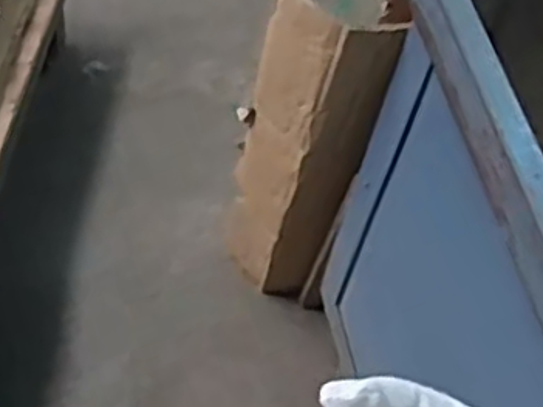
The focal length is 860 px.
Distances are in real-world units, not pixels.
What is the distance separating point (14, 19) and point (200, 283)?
457mm

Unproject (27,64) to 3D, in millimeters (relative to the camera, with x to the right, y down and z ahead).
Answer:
(-340, -195, 1164)

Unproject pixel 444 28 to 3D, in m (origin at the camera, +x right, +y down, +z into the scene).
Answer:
(0.108, -0.111, 0.569)

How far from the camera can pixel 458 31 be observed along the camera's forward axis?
1.841 feet

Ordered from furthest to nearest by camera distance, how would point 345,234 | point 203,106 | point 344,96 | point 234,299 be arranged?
point 203,106 → point 234,299 → point 345,234 → point 344,96

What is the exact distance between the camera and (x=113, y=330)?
1.165 m

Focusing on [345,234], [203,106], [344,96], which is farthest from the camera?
[203,106]

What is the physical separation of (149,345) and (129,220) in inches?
7.68

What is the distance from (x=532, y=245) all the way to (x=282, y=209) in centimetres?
51.4

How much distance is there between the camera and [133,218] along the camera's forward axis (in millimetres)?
1250

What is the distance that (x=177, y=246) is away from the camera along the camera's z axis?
1.220 meters

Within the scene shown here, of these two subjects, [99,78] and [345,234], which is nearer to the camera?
[345,234]

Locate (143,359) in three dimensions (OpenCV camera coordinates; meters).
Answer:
(-0.173, 0.211, 1.154)

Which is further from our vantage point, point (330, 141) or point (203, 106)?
point (203, 106)

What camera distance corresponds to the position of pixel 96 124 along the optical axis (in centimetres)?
134.5

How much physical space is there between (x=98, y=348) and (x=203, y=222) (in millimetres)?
236

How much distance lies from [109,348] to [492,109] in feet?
2.488

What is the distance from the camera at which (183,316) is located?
3.894 ft

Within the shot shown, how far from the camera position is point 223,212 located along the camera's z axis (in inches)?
48.92

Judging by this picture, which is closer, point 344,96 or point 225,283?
point 344,96

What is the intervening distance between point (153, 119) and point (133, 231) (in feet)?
0.694

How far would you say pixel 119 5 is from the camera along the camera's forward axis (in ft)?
5.031

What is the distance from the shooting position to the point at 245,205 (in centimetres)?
105.2
